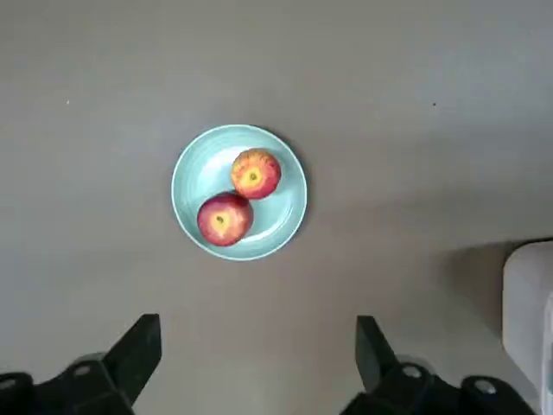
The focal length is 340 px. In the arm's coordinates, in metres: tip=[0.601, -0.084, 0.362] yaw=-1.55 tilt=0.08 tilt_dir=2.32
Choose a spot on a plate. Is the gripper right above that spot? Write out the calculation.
Plate: at (282, 216)
Where the gripper would land: (290, 204)
Offset right in the picture ~ -0.012 m
Offset up in the picture ~ -0.019 m
Picture right, in the arm's axes = (cos(yaw), sin(yaw)) = (cos(-1.55), sin(-1.55)) = (0.021, -1.000)
Picture up, in the arm's axes = (-sin(yaw), cos(yaw)) = (1.000, 0.021)
Move = offset right * picture right + offset up * picture up = -0.012 * (0.021, -1.000) + (-0.019) * (1.000, 0.021) = (-0.019, 0.012) m
New position = tip + move = (0.601, -0.084) + (-0.019, 0.012) = (0.582, -0.072) m
Length of the move = sqrt((-0.019)**2 + 0.012**2) = 0.022 m
Lined up (within 0.02 m)? 0.022 >= 0.02, so no
